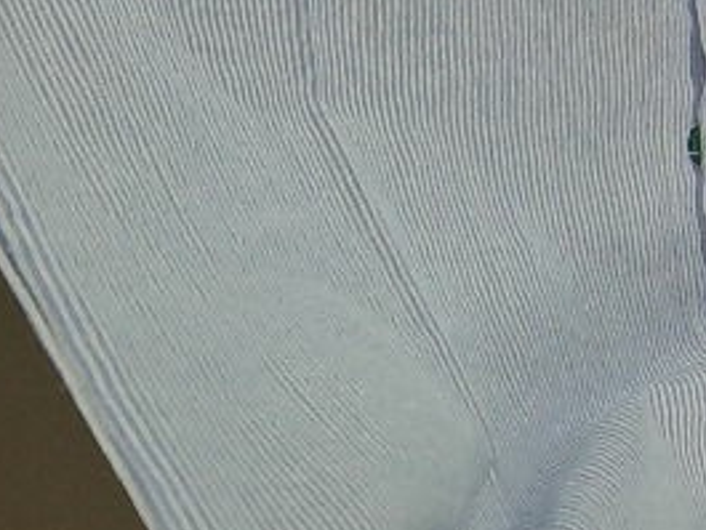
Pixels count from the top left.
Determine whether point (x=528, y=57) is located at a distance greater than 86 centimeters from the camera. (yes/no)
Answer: no
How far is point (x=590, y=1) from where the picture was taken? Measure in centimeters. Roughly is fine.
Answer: 36
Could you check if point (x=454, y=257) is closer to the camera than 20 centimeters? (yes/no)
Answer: no
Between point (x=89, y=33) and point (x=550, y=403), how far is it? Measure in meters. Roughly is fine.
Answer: 0.16
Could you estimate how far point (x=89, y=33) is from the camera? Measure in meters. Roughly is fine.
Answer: 0.28
